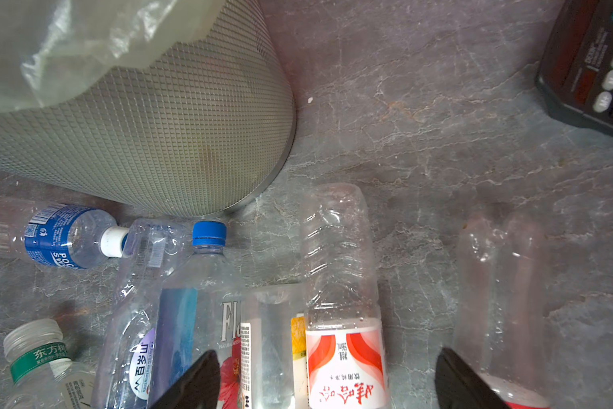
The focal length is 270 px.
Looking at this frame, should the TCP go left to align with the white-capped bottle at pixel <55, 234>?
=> yes
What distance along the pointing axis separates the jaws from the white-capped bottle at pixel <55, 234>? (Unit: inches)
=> 6.5 inches
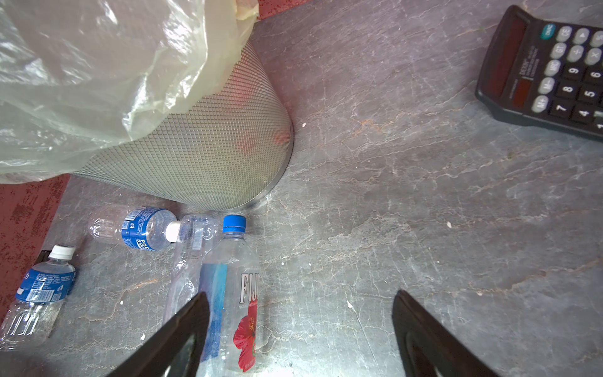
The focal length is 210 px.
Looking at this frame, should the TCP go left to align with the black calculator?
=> no
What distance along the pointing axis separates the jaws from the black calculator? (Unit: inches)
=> 7.4 inches
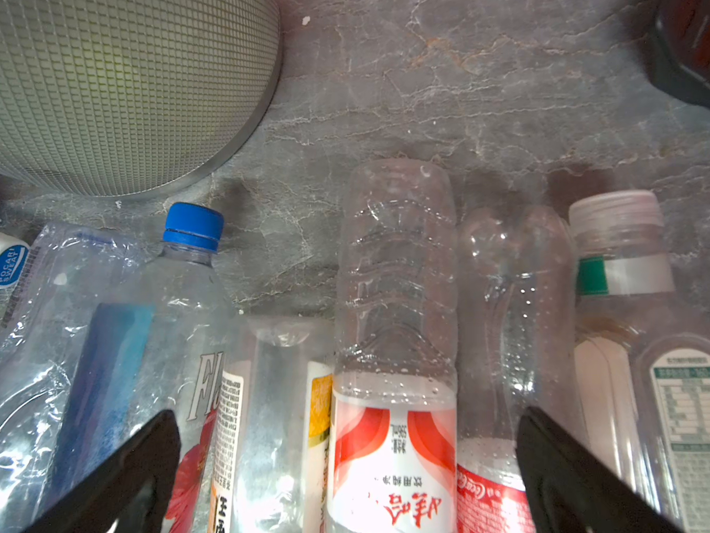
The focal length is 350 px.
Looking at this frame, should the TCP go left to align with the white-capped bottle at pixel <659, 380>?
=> no
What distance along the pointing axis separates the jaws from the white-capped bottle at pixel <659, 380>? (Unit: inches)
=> 2.0 inches
